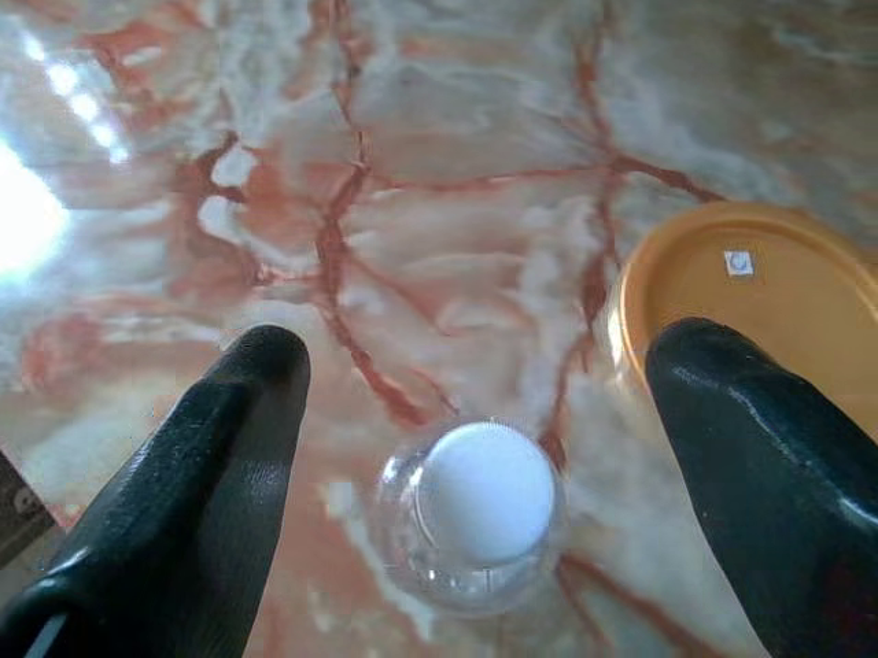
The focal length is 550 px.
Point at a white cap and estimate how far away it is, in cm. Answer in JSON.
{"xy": [486, 487], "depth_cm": 11.6}
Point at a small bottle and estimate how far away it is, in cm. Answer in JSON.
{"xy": [468, 520], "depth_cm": 11.3}
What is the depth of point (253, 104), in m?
0.345
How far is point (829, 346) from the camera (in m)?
0.235
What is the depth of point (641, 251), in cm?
24.0
